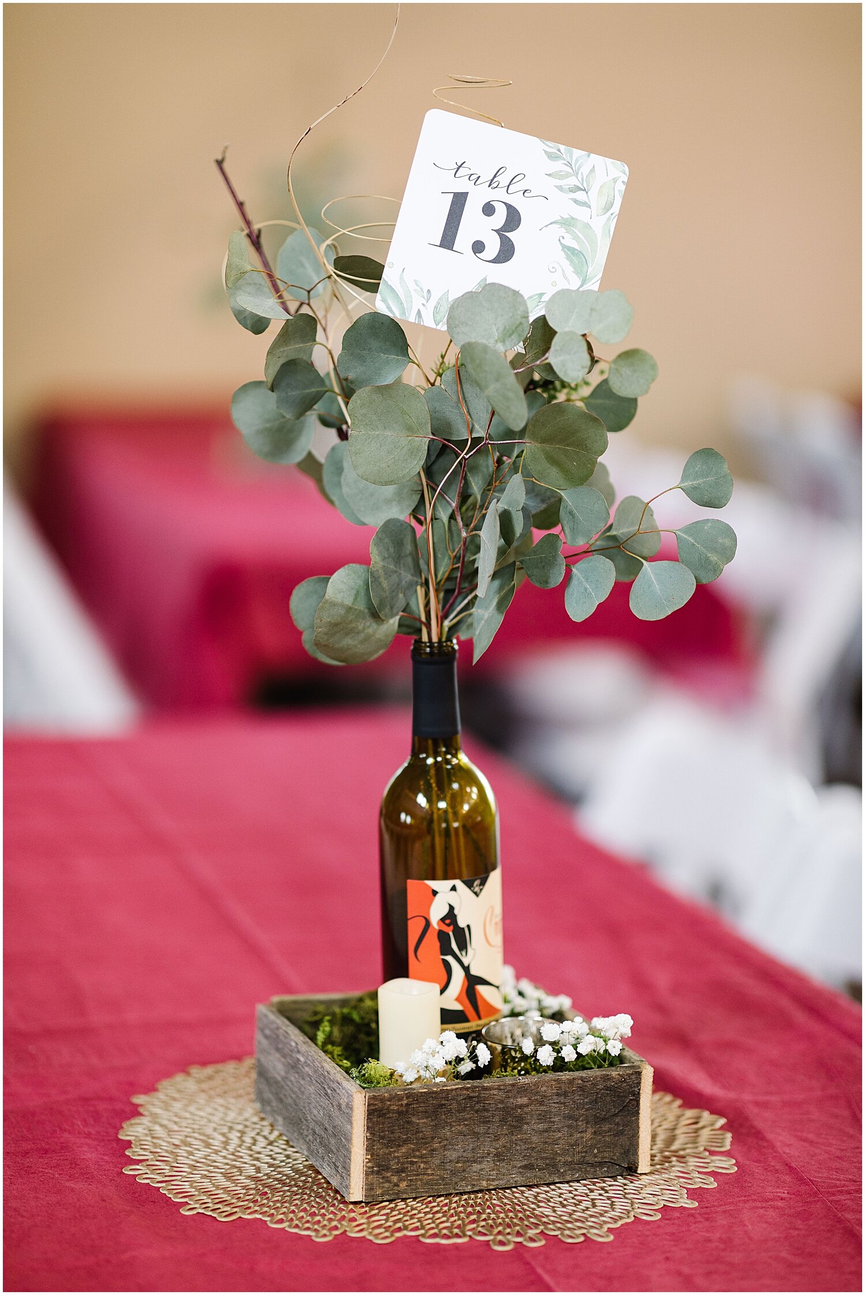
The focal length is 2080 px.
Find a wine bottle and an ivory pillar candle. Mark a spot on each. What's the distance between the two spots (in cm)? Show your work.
Wine bottle: at (442, 858), depth: about 129.6 cm
Ivory pillar candle: at (407, 1018), depth: about 125.6 cm
Gap across the image: about 9.5 cm
Depth gap = 129.6 - 125.6 = 4.0 cm
Total distance = sqrt(gap across the image^2 + depth gap^2) = sqrt(9.5^2 + 4.0^2) = 10.3 cm
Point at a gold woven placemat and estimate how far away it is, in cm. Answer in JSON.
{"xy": [294, 1197], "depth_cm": 124.0}
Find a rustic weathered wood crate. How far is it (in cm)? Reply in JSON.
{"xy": [446, 1119], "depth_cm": 122.5}
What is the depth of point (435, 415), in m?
1.261
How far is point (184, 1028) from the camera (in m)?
1.533
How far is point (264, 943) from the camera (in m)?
1.721
